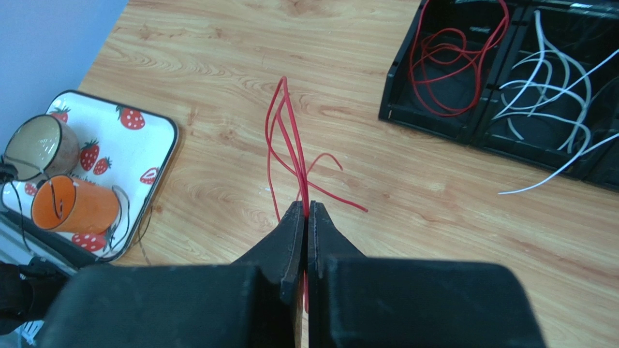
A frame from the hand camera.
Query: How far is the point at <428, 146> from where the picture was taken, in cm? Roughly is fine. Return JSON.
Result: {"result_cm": 43}
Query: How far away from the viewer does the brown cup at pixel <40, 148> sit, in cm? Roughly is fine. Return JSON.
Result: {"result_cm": 56}
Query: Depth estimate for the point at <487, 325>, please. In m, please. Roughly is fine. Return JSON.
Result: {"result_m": 0.03}
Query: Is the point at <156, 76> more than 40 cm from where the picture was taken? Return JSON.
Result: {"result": true}
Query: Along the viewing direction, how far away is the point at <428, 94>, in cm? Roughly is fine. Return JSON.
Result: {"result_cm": 45}
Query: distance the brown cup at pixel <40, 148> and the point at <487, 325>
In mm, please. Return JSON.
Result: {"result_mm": 732}
